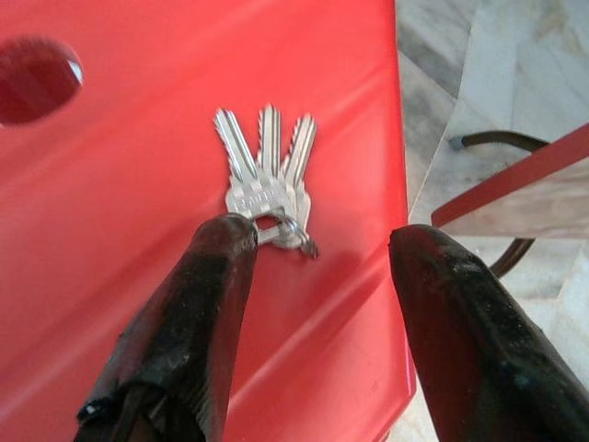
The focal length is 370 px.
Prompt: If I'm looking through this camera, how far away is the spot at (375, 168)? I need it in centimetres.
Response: Roughly 14 cm.

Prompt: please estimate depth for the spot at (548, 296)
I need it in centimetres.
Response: About 67 cm.

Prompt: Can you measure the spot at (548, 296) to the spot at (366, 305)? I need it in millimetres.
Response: It comes to 734 mm.

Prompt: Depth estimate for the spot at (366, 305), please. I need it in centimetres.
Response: Depth: 12 cm.

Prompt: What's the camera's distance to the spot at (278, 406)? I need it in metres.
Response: Somewhere near 0.10 m.

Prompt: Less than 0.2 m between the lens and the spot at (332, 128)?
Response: yes

